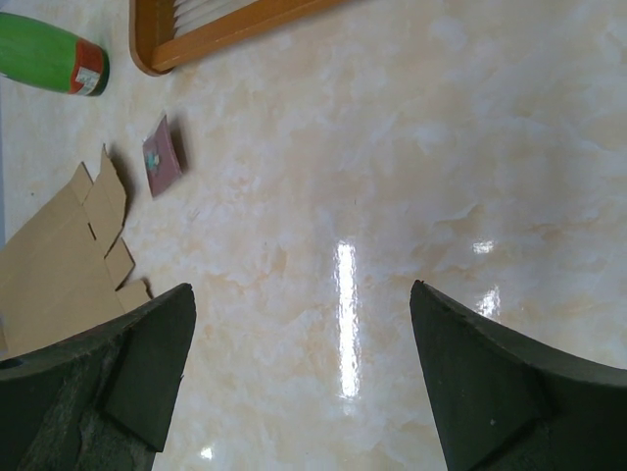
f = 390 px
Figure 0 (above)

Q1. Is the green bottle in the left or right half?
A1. Left.

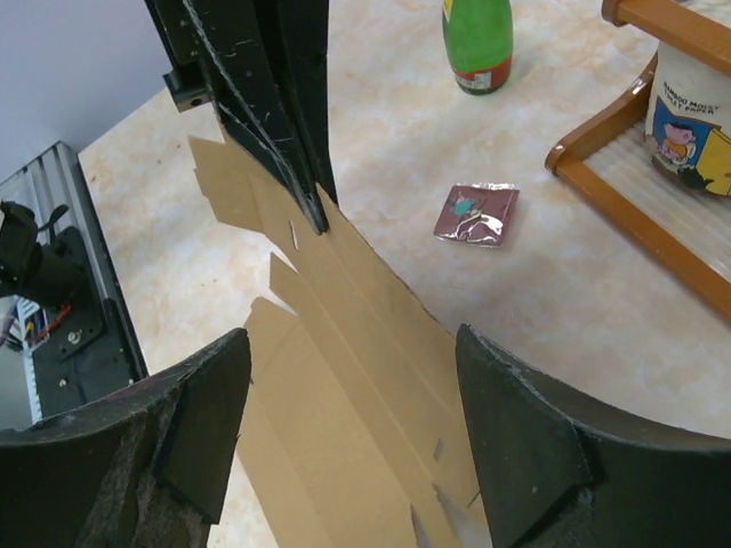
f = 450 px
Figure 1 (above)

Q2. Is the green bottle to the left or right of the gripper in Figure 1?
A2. Right.

